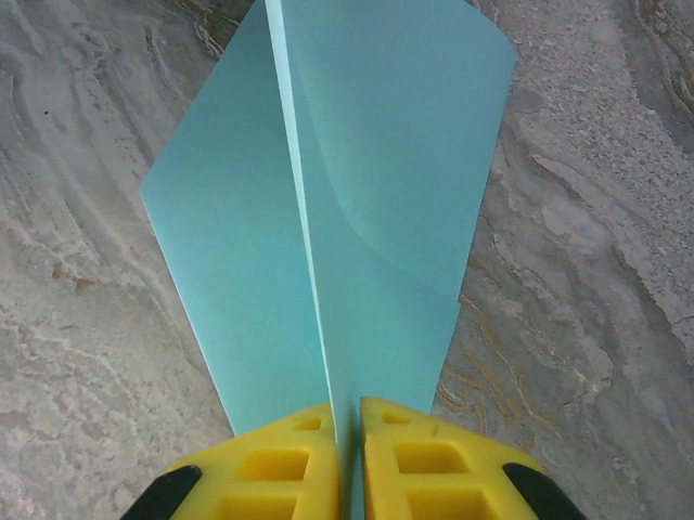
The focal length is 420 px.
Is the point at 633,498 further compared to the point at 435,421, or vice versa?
the point at 633,498

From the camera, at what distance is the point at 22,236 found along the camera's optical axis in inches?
4.53

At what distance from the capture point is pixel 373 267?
124mm

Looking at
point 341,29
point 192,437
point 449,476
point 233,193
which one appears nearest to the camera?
point 449,476

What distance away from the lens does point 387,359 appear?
4.51 inches

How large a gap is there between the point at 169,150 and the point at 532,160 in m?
0.12

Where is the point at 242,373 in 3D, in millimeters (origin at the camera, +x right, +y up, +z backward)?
(-28, -30, -111)

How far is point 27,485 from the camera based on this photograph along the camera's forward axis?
0.315ft

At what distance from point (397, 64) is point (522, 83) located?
48 millimetres

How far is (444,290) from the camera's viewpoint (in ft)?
0.41

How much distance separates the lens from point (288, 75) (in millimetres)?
144

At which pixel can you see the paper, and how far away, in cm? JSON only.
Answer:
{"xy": [369, 195], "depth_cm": 13.2}

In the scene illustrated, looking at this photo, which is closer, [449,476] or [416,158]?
[449,476]

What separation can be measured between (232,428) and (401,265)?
0.06m

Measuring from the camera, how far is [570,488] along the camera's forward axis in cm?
11.0

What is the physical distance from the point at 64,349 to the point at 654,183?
19.2cm

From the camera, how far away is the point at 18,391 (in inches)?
4.03

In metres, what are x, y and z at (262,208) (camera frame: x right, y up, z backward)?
(-0.025, 0.015, -0.126)
